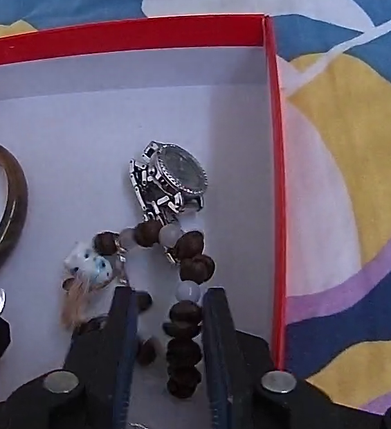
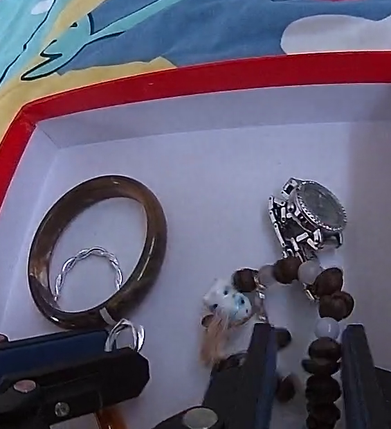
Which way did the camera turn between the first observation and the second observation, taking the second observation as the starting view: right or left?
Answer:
right
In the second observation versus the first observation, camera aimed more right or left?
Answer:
left
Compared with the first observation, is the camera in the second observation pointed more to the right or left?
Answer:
left
